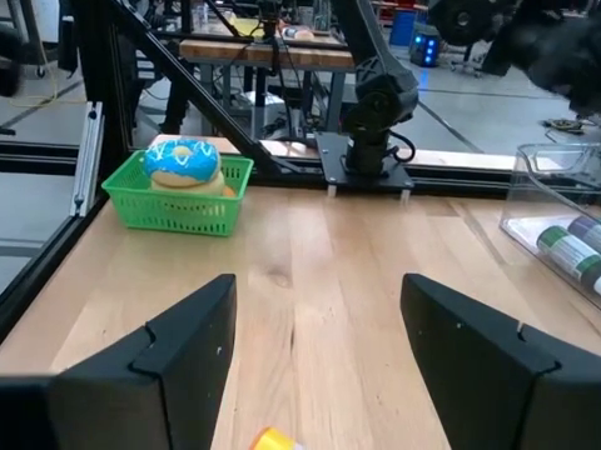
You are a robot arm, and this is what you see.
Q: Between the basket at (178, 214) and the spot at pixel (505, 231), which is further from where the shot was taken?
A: The spot at pixel (505, 231).
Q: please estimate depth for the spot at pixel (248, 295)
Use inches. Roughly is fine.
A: 15 in.
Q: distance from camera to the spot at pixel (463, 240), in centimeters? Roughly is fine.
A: 49 cm.
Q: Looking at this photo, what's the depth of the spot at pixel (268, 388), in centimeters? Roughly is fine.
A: 30 cm.
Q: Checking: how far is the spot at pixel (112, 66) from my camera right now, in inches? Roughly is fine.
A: 19 in.
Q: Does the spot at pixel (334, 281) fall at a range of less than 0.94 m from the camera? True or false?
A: True.
